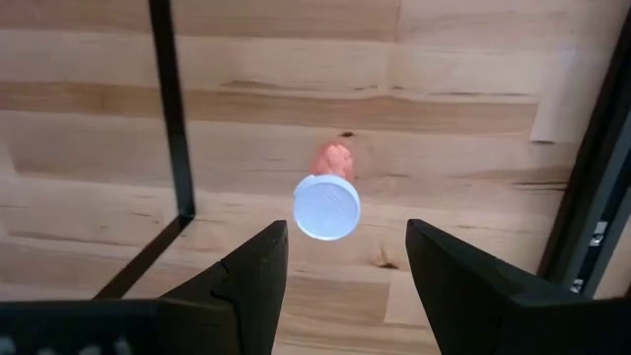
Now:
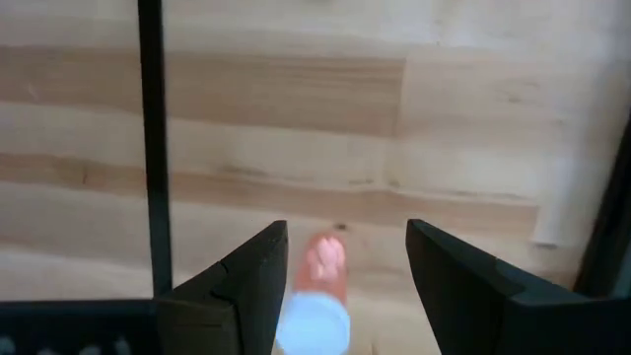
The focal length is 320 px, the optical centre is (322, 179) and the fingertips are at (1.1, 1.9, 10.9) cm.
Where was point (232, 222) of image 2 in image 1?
[245, 137]
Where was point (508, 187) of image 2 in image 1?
[507, 86]
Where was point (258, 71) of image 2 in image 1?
out of view
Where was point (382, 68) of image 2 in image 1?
out of view
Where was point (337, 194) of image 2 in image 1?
[343, 102]
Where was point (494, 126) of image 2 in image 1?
[494, 24]
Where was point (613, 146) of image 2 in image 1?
[613, 38]
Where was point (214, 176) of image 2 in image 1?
[225, 91]
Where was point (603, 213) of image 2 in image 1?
[600, 106]
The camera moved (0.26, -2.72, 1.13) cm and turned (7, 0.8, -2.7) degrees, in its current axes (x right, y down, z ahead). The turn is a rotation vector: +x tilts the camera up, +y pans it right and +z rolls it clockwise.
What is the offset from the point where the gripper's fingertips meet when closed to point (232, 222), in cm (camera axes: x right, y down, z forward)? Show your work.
In image 1: (245, 137)
Lens distortion: small
Corrected for the turn = (245, 137) rotated by (-7, -0.8, 2.7) degrees = (242, 173)
Shift in y = 173 - 222 = -49 px
Pixels from centre = 173 - 179 = -6 px
Depth = (focal length × move down - pixels from centre × move ahead) / shift = (320 × (-2.72) - (-6) × 1.13) / (-49) = (-870.4 - (-6.78)) / (-49) = -863.62 / (-49) = 17.6 cm
Right of the camera = (x - centre x) × depth / focal length = (232 - 322) × 17.6 / 320 = -5.0 cm
Down from the camera = (y - centre y) × depth / focal length = (222 - 179) × 17.6 / 320 = 2.4 cm
Offset = (right, down, depth) - fingertips = (-5.0, 2.4, 17.6) - (1.1, 1.9, 10.9) = (-6.1, 0.5, 6.7) cm
Is that point where the fingertips would close? no
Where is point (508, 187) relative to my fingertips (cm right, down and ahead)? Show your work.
In image 1: (507, 86)
Lens distortion: small
Corrected for the turn = (507, 86) rotated by (-7, -0.8, 2.7) degrees = (500, 136)
Shift in y = 136 - 187 = -51 px
Pixels from centre = 136 - 179 = -43 px
Depth = (focal length × move down - pixels from centre × move ahead) / shift = (320 × (-2.72) - (-43) × 1.13) / (-51) = (-870.4 - (-48.59)) / (-51) = -821.81 / (-51) = 16.1 cm
Right of the camera = (x - centre x) × depth / focal length = (508 - 322) × 16.1 / 320 = 9.4 cm
Down from the camera = (y - centre y) × depth / focal length = (187 - 179) × 16.1 / 320 = 0.4 cm
Offset = (right, down, depth) - fingertips = (9.4, 0.4, 16.1) - (1.1, 1.9, 10.9) = (8.3, -1.5, 5.2) cm
Is that point where the fingertips would close? no
